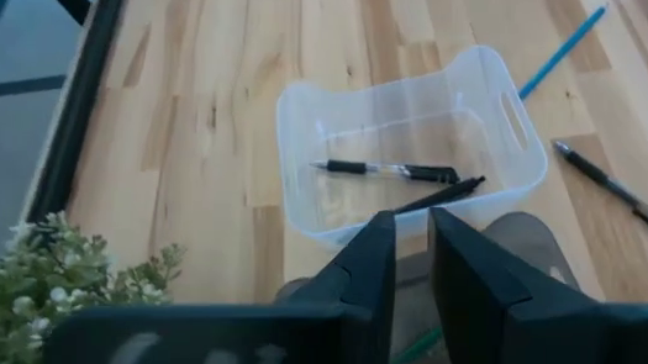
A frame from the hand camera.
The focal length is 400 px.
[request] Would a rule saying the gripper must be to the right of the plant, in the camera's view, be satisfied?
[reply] yes
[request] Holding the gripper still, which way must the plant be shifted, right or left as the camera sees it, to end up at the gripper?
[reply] right
